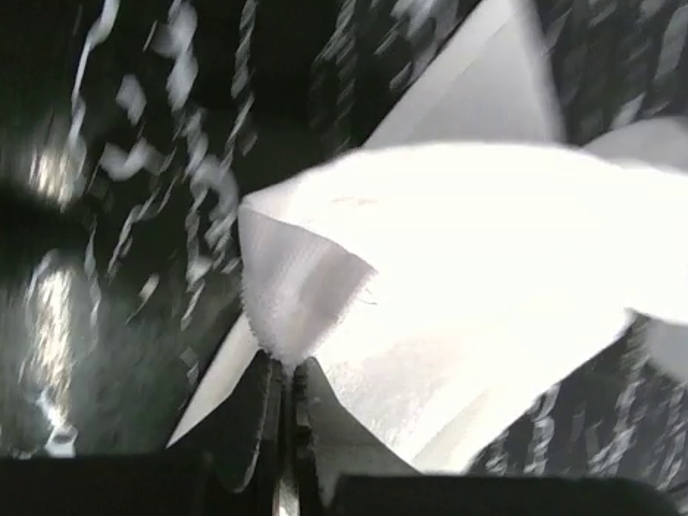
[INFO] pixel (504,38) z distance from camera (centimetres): 29.9
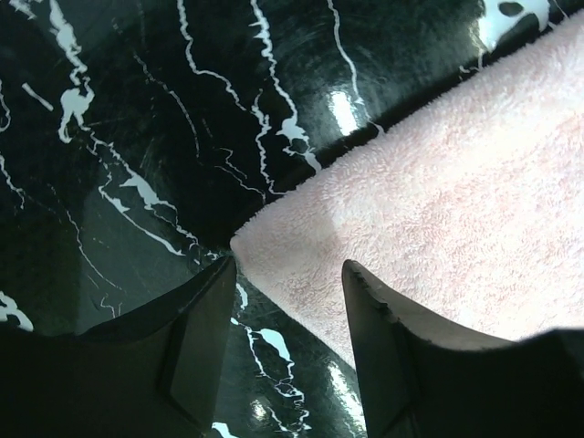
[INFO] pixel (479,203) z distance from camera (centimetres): 16.2
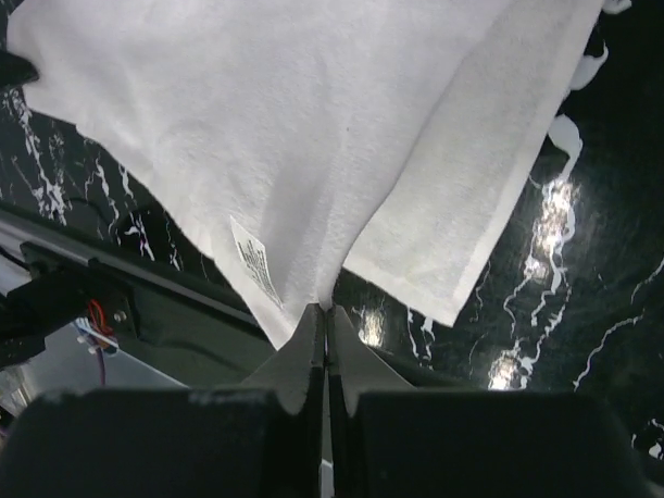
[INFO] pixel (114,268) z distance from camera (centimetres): 45.9
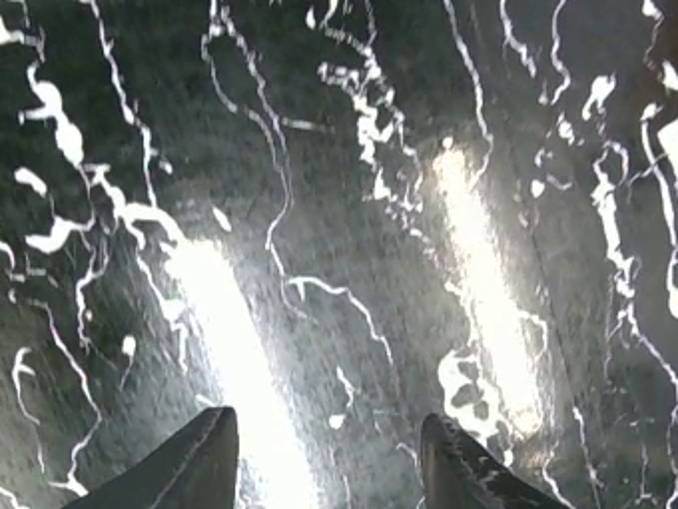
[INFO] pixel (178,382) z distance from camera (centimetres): 29.6
